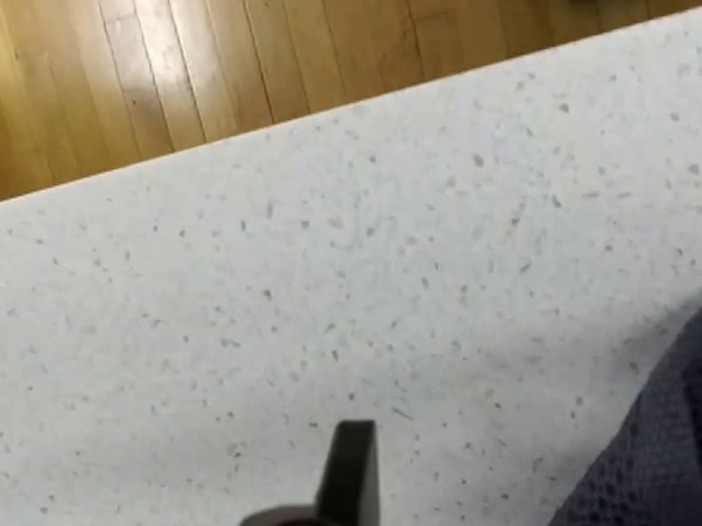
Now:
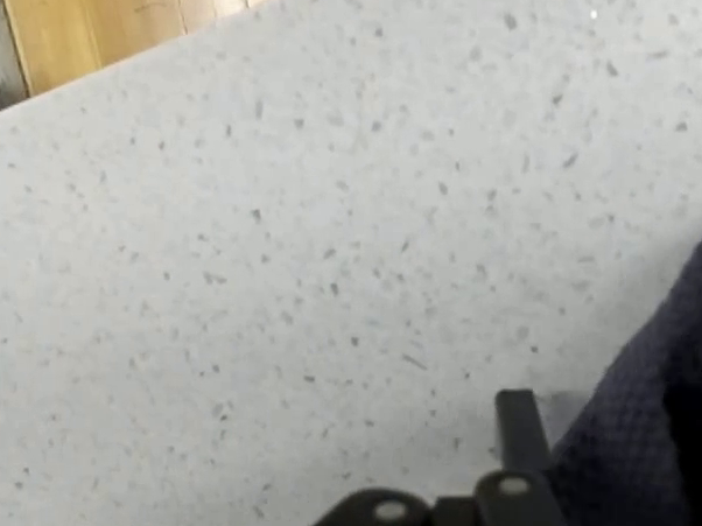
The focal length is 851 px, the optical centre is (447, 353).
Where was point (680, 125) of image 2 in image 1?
[607, 247]
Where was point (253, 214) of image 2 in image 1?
[264, 293]
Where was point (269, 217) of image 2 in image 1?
[279, 296]
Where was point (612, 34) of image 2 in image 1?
[557, 177]
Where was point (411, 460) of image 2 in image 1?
[398, 488]
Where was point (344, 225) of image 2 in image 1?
[343, 306]
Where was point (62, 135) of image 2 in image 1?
[88, 219]
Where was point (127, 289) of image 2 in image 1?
[149, 349]
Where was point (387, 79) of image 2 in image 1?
[379, 196]
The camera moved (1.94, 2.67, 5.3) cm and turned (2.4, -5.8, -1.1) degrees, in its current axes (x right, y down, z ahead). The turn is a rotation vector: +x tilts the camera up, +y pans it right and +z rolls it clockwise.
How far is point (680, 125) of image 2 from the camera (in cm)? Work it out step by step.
Same point in image 1: (607, 247)
Lens distortion: small
With the camera's turn undone = (607, 247) rotated by (-2.4, 5.8, 1.1) degrees = (699, 285)
Shift in y = 285 - 125 = 160 px
Pixels from centre = 285 - 353 = -68 px
Depth = (focal length * move down - pixels from centre * move ahead) / shift = (851 * 2.67 - (-68) * 5.3) / 160 = (2272.17 - (-360.4)) / 160 = 2632.57 / 160 = 16.5 cm
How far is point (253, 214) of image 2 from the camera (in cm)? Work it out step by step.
Same point in image 1: (264, 293)
Lens distortion: small
With the camera's turn undone = (264, 293) rotated by (-2.4, 5.8, 1.1) degrees = (354, 327)
Shift in y = 327 - 214 = 113 px
Pixels from centre = 327 - 353 = -26 px
Depth = (focal length * move down - pixels from centre * move ahead) / shift = (851 * 2.67 - (-26) * 5.3) / 113 = (2272.17 - (-137.8)) / 113 = 2409.97 / 113 = 21.3 cm
